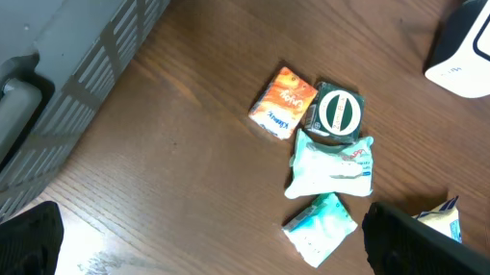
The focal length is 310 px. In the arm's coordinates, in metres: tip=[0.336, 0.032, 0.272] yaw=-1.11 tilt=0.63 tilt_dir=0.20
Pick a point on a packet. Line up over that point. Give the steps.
Packet: pixel (322, 225)
Going straight down, the gripper lands at: (163, 174)
Gap right in the image ≈ 0.180 m
Gap up in the image ≈ -0.056 m
Image right, in the arm's axes = (cos(yaw), sin(yaw)) = (cos(-1.11), sin(-1.11)) = (0.445, -0.896)
Image up, in the arm's axes = (-sin(yaw), cos(yaw)) = (0.896, 0.445)
Move = gap right × image right + gap up × image up = 0.180 × (0.445, -0.896) + (-0.056) × (0.896, 0.445) = (0.030, -0.186) m
Target = tip + move = (0.336, 0.032) + (0.030, -0.186) = (0.366, -0.154) m
Distance to move = √(0.030² + (-0.186)²) = 0.188 m
Lined up before the move (within 0.02 m)? 0.188 ≥ 0.02, so no
